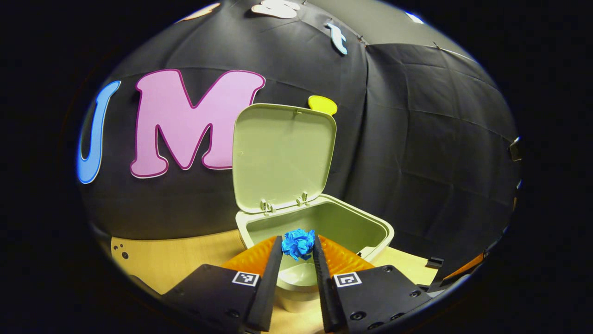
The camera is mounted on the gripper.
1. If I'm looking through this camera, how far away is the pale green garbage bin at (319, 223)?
Around 12.6 in.
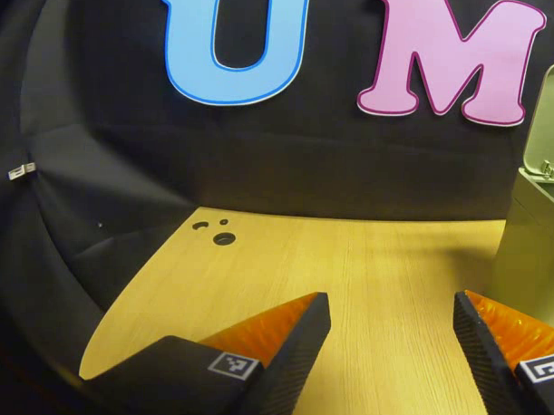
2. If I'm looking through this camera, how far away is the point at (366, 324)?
Around 16.0 in.
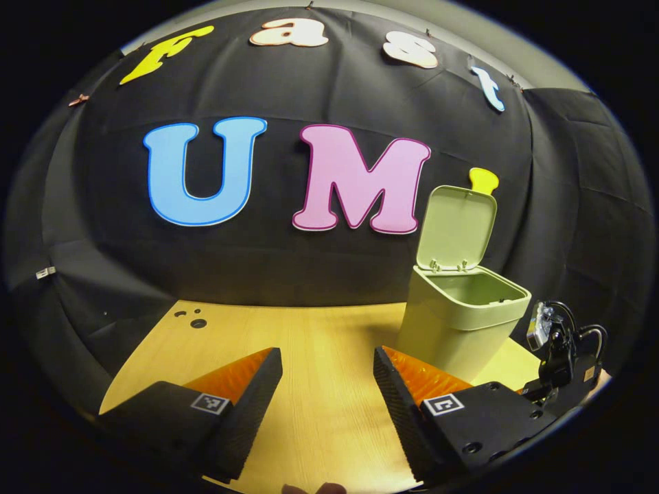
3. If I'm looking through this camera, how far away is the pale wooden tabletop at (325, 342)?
Around 20.4 in.
